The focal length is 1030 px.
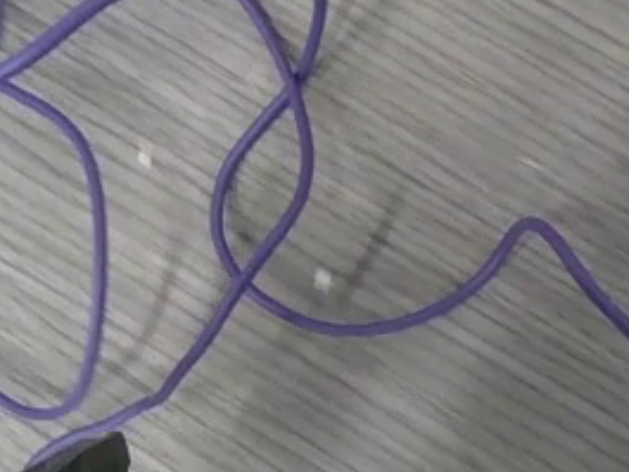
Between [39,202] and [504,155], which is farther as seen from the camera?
[39,202]

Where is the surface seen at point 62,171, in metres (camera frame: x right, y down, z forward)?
(-0.040, -0.010, 0.175)

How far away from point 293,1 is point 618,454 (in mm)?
83

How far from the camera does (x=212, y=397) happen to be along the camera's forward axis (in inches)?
6.76

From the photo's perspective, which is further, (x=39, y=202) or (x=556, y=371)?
(x=39, y=202)

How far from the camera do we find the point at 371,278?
15.9 cm

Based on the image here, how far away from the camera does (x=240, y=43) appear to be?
16.1 centimetres

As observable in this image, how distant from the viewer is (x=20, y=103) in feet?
0.579

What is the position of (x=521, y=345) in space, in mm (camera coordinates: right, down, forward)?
(31, 16, 152)

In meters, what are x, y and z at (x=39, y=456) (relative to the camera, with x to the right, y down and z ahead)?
(-0.048, 0.039, 0.184)

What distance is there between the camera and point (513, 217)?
0.490 ft

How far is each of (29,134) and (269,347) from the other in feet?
0.173

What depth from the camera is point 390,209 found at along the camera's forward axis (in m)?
0.156

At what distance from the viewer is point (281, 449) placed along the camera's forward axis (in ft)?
0.553

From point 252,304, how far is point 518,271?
0.043m

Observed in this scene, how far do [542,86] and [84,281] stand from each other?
0.270ft

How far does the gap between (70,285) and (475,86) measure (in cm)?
7.6

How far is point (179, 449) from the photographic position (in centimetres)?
17.5

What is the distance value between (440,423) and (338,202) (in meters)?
0.038

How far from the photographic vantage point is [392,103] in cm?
15.4
